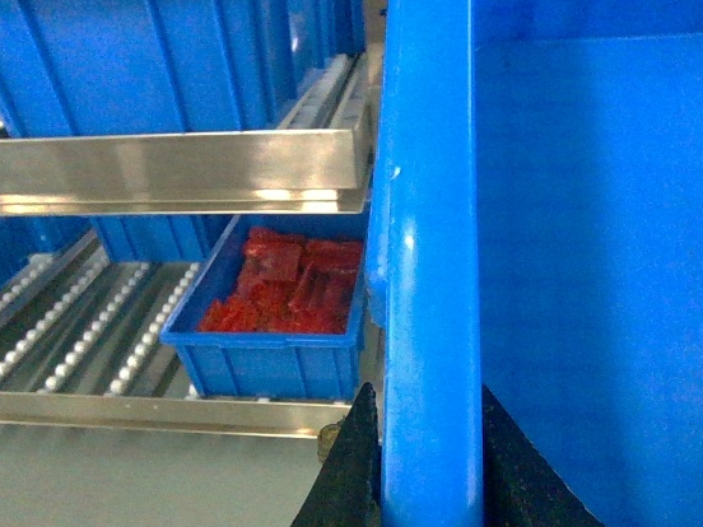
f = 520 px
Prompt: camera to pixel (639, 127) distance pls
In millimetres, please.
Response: Approximately 263 mm

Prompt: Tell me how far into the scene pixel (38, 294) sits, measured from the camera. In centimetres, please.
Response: Approximately 124.4 cm

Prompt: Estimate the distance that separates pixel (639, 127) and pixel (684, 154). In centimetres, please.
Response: Approximately 2.5 cm

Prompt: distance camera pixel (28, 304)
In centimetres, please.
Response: Approximately 121.4 cm

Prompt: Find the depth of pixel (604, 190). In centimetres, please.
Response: Approximately 25.3 cm

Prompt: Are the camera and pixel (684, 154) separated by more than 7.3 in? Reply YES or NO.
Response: YES

